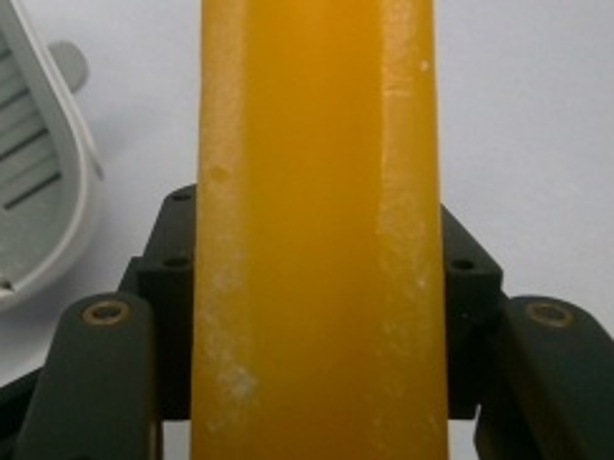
### Give me the range from the camera to point 401,3.
0.079 meters

### Give me the range from the camera to point 49,131.
0.176 meters

### Give me the range from the camera to point 313,315.
0.072 meters

### Give me the range from the camera to point 610,416.
0.060 meters

### Give me the range from the camera to point 132,81.
0.228 meters

### Give me the range from the camera to point 363,219.
0.074 meters

### What's the z-distance of point 567,353 from the camera?
0.070 meters

